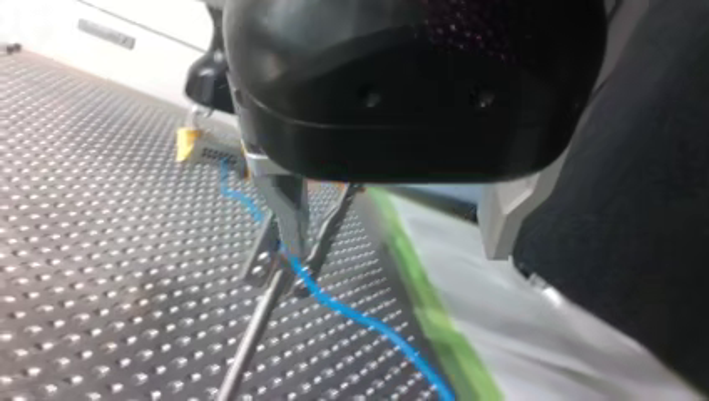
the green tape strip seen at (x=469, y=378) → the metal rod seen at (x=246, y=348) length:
25.4 cm
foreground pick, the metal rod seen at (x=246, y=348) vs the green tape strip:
the metal rod
